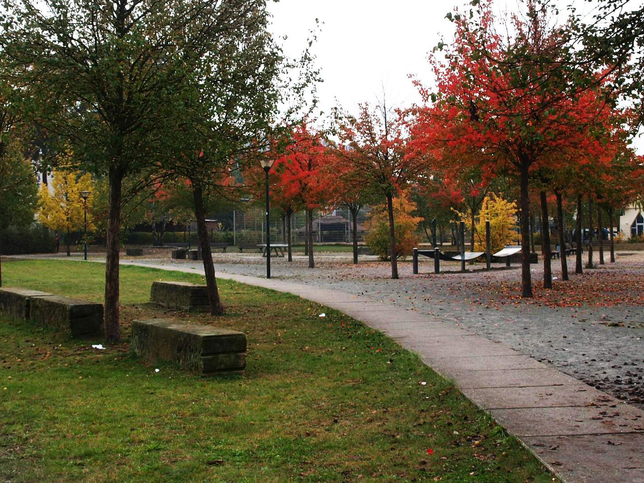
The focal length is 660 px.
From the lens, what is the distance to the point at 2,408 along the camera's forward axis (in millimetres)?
5899

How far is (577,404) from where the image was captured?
5817 mm

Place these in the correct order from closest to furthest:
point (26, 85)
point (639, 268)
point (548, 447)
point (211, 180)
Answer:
point (548, 447) < point (26, 85) < point (211, 180) < point (639, 268)

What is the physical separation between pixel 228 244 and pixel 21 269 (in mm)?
32322

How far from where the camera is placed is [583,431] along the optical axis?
5028mm

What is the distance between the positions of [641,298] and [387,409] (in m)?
11.1

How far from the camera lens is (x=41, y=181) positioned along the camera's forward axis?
60.6 meters

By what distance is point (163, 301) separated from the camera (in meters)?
14.2

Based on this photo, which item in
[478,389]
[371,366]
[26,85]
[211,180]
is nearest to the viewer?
[478,389]

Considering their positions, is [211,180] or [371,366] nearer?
[371,366]

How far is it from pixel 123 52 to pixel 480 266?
974 inches

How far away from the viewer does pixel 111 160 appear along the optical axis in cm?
880

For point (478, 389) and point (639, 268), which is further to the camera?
point (639, 268)

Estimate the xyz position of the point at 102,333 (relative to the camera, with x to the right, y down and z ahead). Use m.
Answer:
(-3.41, 1.42, 10.20)

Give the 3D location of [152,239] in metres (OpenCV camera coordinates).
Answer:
(-15.84, -0.21, 61.50)

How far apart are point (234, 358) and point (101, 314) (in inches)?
150

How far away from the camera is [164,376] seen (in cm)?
732

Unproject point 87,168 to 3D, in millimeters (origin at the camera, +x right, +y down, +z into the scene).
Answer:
(-3021, -936, 8478)

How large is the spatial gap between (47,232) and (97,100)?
44.0 m

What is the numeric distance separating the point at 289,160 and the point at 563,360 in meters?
12.8

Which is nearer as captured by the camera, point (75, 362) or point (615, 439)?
point (615, 439)

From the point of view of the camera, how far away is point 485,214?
33912 millimetres

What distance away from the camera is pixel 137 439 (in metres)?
5.00
